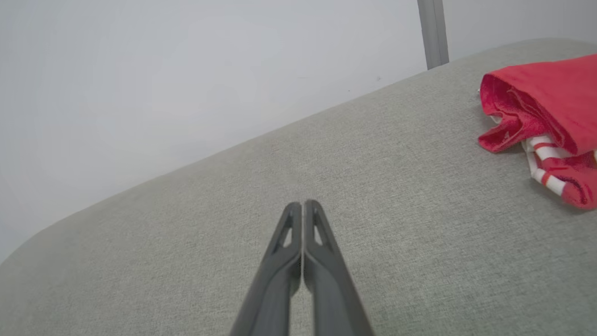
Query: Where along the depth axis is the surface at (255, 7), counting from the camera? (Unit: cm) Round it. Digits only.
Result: 51
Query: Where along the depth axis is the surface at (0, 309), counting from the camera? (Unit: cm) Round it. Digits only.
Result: 38
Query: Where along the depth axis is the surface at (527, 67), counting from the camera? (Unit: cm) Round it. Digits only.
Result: 23
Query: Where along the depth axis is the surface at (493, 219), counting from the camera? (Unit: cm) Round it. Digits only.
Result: 19
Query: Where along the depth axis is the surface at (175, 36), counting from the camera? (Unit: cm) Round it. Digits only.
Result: 52
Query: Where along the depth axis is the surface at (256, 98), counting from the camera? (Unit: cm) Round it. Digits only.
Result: 60
